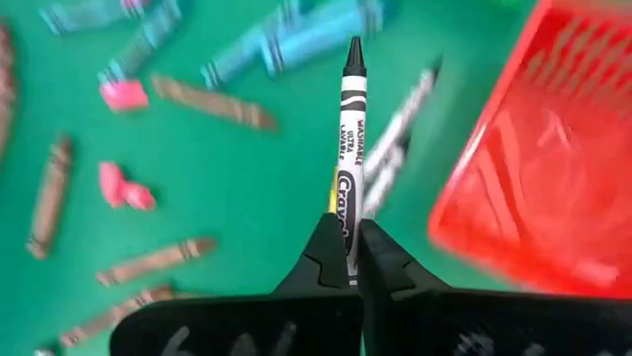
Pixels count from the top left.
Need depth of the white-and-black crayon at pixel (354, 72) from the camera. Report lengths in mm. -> 115 millimeters.
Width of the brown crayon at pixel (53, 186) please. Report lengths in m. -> That'd be about 0.017 meters.
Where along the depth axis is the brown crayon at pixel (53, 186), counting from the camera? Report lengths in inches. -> Estimated at 8.9 inches.
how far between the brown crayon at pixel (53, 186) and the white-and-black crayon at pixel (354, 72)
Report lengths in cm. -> I get 23.6 centimeters.
